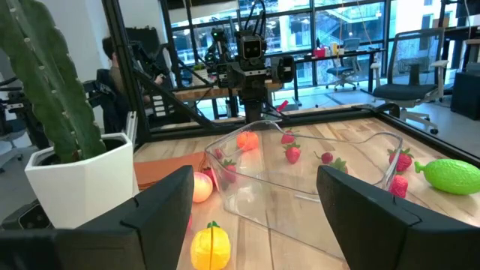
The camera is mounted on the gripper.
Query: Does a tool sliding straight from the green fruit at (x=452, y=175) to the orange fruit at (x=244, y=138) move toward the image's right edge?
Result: No.
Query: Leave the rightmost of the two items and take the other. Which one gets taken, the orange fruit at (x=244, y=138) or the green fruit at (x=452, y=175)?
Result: The orange fruit.
